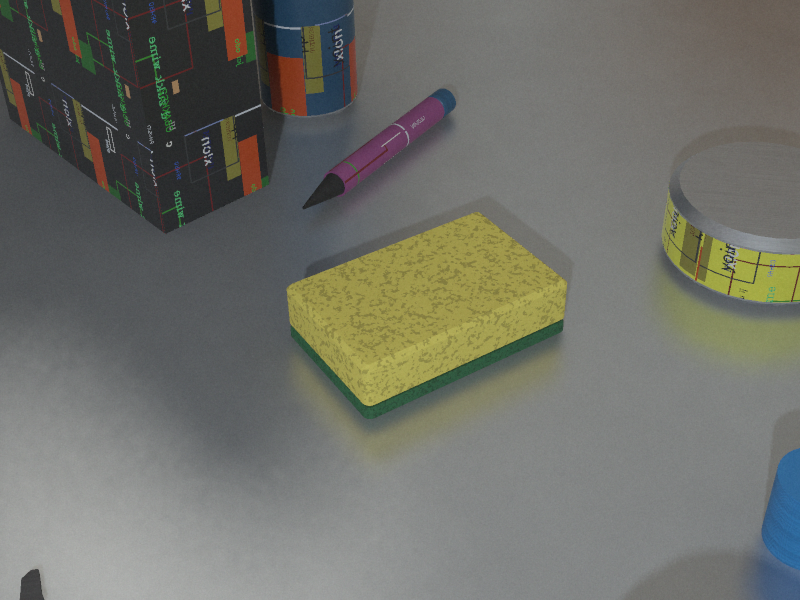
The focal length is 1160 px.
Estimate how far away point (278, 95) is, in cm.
61.7
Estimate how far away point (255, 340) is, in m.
0.484
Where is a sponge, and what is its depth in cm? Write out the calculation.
Position in the image: (425, 312)
Opposite edges: (313, 360), (536, 257)
Apparent size = sqrt((536 - 313)^2 + (360 - 257)^2) = 246 px
True size ≈ 10.1 cm
Distance from the camera = focal length * true size / apparent size = 1160 * 10.1 / 246 = 47.6 cm
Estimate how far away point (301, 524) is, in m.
0.406
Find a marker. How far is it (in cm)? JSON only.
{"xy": [383, 147], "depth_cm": 58.0}
